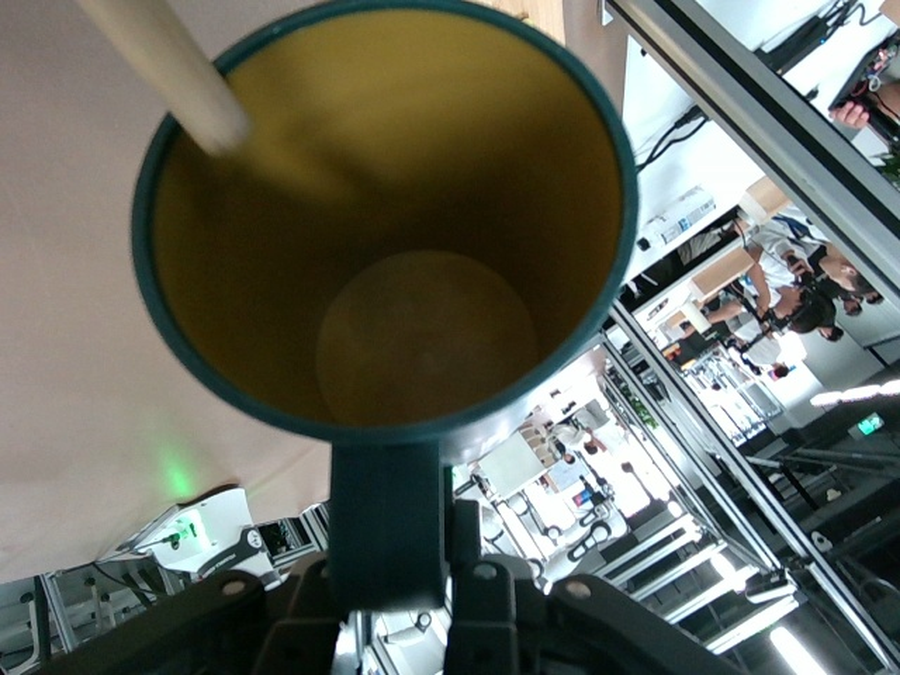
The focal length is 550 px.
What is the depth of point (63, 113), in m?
0.32
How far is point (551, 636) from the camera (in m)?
0.11
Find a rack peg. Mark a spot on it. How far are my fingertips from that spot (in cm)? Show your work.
Where the fingertips would meet: pixel (420, 549), depth ~ 16.4 cm
Rack peg: pixel (169, 73), depth ~ 8.6 cm
Forward = object depth - fingertip depth = 8.6 - 16.4 = -7.8 cm
Right of the fingertips ~ -3.5 cm
Down from the fingertips ~ -10.5 cm
Straight-line distance = sqrt(forward**2 + right**2 + down**2) = sqrt((-7.8)**2 + (-3.5)**2 + (-10.5)**2) = 13.5 cm
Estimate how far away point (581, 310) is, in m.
0.10
